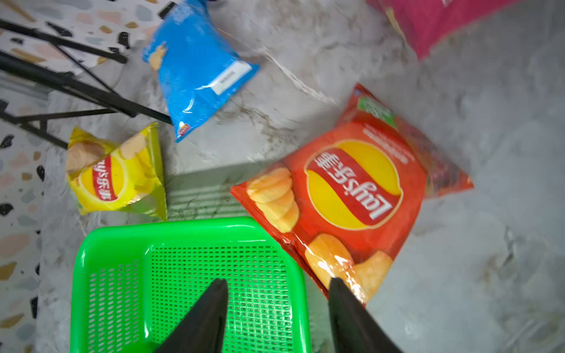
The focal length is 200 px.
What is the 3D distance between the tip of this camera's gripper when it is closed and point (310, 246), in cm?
8.2

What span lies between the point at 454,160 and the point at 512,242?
3.80 inches

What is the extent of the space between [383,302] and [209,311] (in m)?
0.258

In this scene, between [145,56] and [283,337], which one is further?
[145,56]

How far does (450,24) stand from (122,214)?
1.968 feet

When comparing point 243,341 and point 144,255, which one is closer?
point 243,341

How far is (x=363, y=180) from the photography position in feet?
0.581

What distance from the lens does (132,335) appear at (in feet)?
1.155

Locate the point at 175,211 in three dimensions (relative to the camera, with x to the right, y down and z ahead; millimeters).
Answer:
(-196, 64, 379)

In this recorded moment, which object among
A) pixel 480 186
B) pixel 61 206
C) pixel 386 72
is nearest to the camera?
pixel 480 186

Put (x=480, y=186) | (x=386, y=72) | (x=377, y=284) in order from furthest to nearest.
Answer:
(x=386, y=72), (x=480, y=186), (x=377, y=284)

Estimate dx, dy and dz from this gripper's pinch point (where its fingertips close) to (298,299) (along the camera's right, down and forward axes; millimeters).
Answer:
(20, 70, 111)

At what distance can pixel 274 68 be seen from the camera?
12.97 inches

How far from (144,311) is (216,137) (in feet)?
1.092

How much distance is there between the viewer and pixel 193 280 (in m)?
0.342

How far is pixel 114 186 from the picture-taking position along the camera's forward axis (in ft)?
1.104

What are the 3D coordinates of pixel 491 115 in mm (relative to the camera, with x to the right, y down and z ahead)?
(246, -64, 227)

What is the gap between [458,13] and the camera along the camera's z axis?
18.2 cm

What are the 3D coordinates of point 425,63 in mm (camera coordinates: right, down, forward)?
(190, -134, 254)

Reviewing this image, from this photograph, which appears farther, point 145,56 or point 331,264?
point 145,56

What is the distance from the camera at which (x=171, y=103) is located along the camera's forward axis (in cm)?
30.7

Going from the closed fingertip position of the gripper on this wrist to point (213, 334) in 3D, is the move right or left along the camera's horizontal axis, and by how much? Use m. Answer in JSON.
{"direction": "left", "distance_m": 0.026}

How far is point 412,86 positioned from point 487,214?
0.165 metres

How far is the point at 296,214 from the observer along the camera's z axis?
18.2cm

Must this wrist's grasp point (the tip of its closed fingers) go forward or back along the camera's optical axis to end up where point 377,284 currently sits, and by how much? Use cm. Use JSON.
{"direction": "forward", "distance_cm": 6.4}

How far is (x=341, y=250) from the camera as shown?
0.543ft

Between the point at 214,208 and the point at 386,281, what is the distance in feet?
0.909
